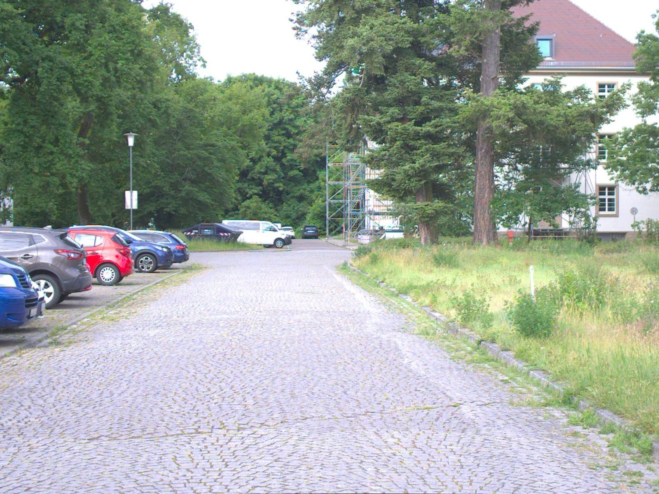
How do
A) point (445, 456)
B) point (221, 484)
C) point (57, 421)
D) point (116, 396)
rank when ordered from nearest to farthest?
1. point (221, 484)
2. point (445, 456)
3. point (57, 421)
4. point (116, 396)

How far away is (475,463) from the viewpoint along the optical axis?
9.26 m

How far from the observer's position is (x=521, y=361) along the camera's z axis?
1586 centimetres

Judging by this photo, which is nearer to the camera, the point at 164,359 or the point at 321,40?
the point at 164,359

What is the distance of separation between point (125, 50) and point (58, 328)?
153 feet

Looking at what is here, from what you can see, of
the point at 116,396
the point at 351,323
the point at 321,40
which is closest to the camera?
the point at 116,396

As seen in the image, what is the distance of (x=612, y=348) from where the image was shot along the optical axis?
14329 mm

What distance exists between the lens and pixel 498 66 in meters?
59.4

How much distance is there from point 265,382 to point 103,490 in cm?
551

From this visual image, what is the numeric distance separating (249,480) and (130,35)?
6156cm

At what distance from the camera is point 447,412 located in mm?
11935

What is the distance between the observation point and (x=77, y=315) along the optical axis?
1013 inches

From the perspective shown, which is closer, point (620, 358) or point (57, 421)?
point (57, 421)

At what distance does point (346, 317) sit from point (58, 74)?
4451cm

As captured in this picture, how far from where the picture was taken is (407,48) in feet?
197

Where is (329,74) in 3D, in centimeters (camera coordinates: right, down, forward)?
(0, -779, 6425)

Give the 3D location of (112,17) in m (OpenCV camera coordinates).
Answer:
(-10.71, -11.25, 69.73)

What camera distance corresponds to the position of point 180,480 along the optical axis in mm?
8639

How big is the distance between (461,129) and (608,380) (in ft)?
157

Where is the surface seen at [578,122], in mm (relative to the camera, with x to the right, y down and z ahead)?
(9959, -4922, 56234)

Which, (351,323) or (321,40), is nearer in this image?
(351,323)

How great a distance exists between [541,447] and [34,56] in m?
57.9

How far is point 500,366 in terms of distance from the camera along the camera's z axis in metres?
16.2
